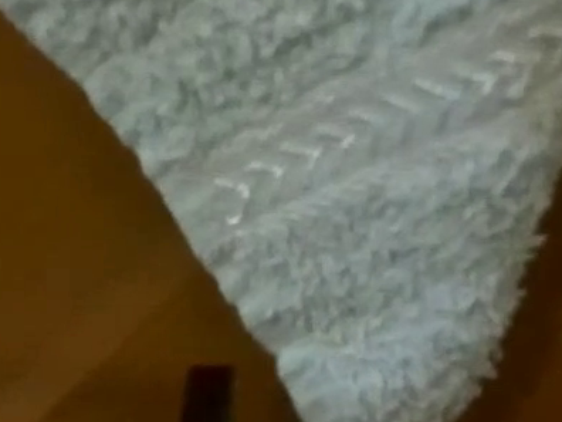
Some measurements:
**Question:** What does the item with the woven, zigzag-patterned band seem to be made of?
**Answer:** Fluffy terry fabric

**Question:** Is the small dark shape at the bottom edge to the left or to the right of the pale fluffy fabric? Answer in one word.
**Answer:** Left

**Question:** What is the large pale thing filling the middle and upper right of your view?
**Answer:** A towel or cloth

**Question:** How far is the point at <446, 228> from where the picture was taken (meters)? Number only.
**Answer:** 0.143

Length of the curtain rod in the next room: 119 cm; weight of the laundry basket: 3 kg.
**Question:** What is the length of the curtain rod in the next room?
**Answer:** The curtain rod in the next room is 119 cm long.

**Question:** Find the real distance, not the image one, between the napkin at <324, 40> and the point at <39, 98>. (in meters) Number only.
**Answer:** 0.046

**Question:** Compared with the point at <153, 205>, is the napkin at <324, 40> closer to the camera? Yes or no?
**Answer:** yes

